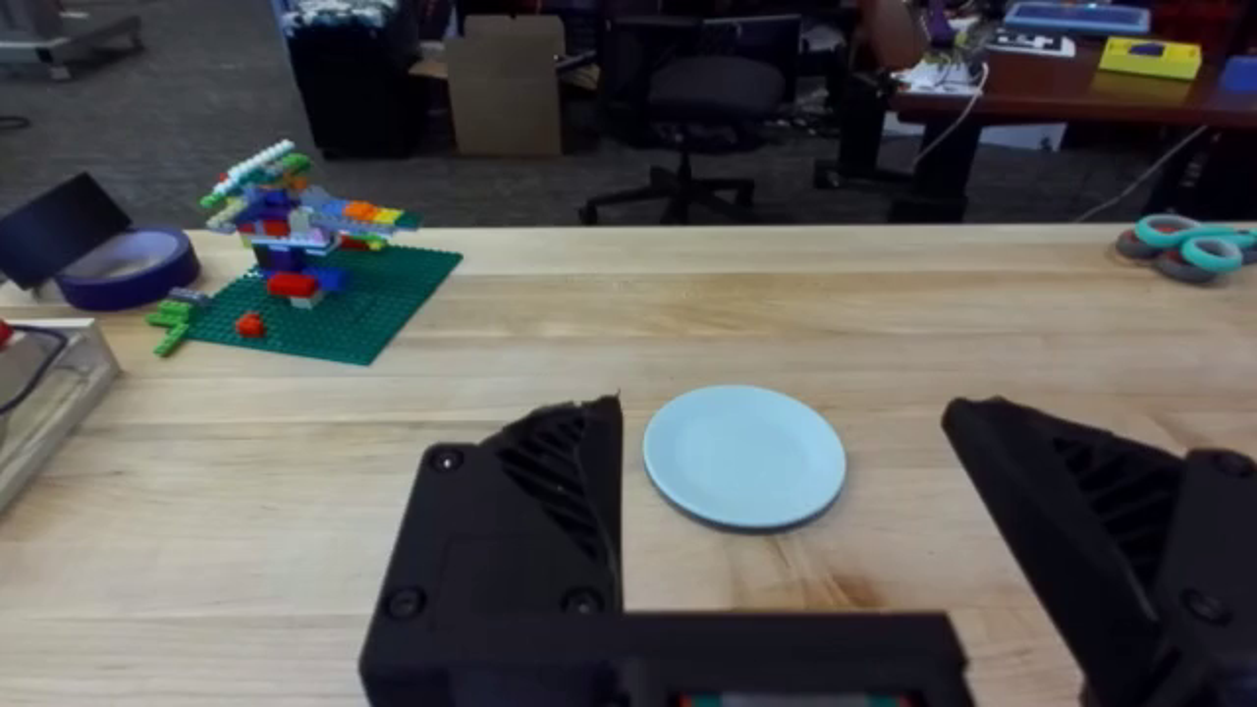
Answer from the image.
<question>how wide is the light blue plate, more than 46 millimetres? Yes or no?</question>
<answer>Yes.</answer>
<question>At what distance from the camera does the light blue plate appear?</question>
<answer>417 millimetres.</answer>
